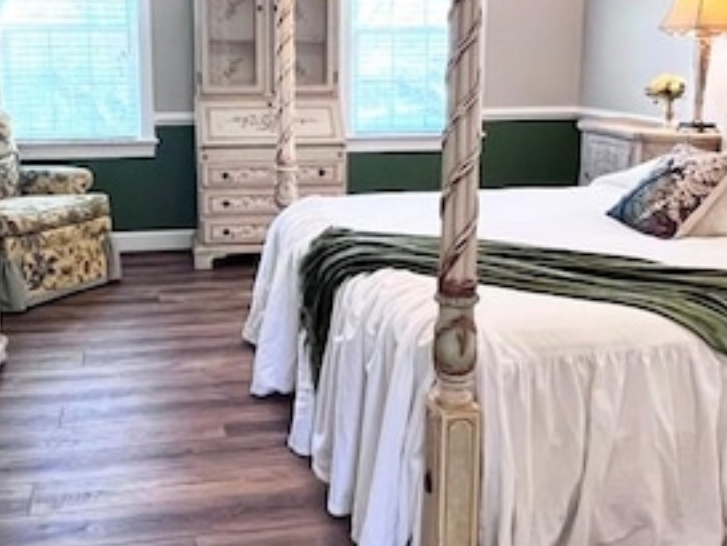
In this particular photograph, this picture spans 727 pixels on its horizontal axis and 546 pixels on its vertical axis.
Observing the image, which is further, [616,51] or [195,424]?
[616,51]

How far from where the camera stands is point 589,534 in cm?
229

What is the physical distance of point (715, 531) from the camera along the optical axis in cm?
238

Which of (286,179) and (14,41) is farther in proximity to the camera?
(14,41)

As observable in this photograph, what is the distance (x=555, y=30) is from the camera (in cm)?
609

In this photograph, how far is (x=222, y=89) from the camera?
5465mm

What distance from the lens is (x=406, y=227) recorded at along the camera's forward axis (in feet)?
10.6

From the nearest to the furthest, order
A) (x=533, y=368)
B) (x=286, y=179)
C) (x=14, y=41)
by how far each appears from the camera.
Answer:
(x=533, y=368) < (x=286, y=179) < (x=14, y=41)

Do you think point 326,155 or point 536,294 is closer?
point 536,294

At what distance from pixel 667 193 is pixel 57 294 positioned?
310cm

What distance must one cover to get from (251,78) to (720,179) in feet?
10.3

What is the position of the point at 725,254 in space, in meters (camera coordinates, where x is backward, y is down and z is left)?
(-2.96, -0.07, -1.15)

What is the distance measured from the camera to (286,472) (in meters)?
2.94

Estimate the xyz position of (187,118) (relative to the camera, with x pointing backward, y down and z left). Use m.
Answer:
(-5.69, -0.99, 1.13)

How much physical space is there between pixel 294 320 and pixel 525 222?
0.93 m

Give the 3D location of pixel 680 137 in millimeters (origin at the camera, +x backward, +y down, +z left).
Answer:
(-4411, -661, -1514)

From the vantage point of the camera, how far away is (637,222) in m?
3.32

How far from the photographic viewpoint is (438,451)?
2059mm

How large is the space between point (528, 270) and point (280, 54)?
5.85 feet

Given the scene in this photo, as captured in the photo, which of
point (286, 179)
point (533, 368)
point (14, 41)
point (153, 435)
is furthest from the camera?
point (14, 41)

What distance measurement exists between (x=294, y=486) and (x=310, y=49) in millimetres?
3468

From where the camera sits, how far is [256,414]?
3378 millimetres

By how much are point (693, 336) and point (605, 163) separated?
3.22 meters
